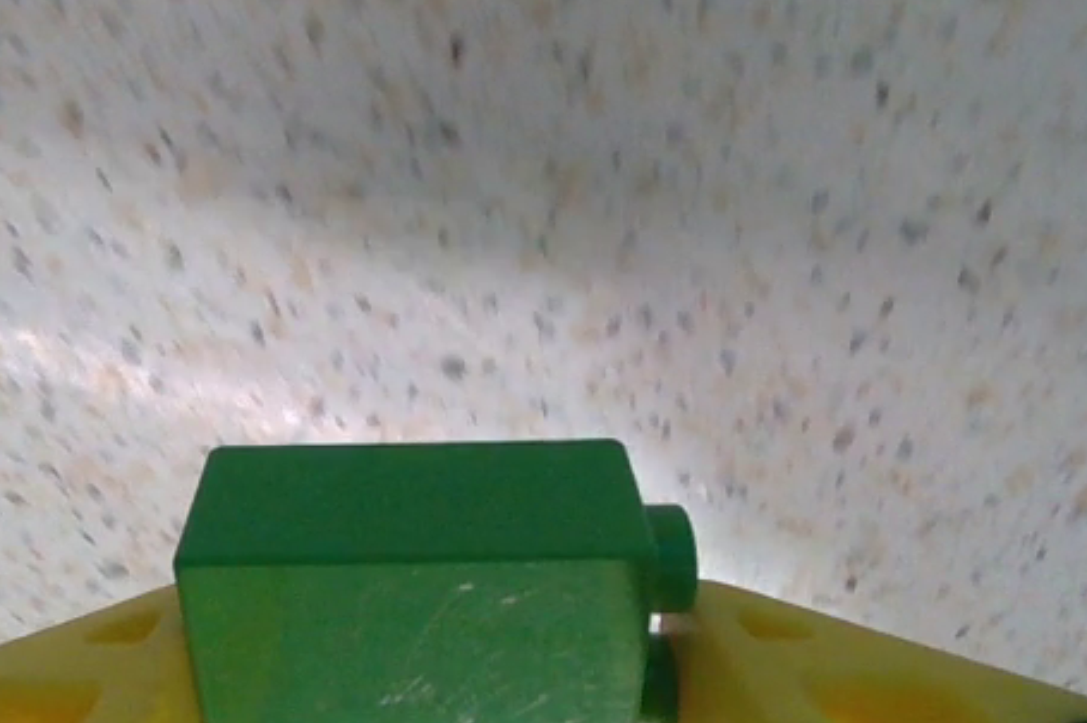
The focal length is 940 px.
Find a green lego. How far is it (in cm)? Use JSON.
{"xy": [417, 621], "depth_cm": 7.9}
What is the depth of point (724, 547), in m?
0.155
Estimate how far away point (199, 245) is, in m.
0.142
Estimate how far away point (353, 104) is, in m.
0.135
